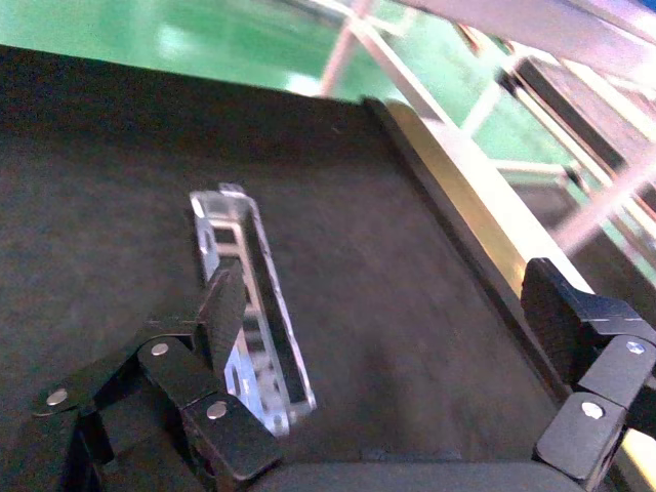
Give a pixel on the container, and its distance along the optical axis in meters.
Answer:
(257, 297), 0.243 meters

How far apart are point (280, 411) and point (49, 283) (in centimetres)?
11.8

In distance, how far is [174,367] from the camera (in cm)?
10.0

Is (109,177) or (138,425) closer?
(138,425)

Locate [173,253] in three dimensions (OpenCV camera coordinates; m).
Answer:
(-0.081, 0.004, 0.241)

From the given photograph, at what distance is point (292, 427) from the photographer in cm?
20.9

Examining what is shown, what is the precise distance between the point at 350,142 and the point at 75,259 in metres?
0.237

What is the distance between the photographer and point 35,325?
192mm

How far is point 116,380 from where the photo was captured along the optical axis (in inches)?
4.01

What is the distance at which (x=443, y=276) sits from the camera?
325 millimetres

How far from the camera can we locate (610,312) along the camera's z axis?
11.7cm

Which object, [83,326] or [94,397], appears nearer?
[94,397]

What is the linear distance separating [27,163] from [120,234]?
59mm

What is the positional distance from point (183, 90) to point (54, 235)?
0.508 feet

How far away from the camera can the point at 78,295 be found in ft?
0.678

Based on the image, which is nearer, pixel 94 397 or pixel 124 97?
pixel 94 397

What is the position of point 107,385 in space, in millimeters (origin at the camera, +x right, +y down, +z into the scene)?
(-48, 30, 99)

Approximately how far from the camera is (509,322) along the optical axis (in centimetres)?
31.5
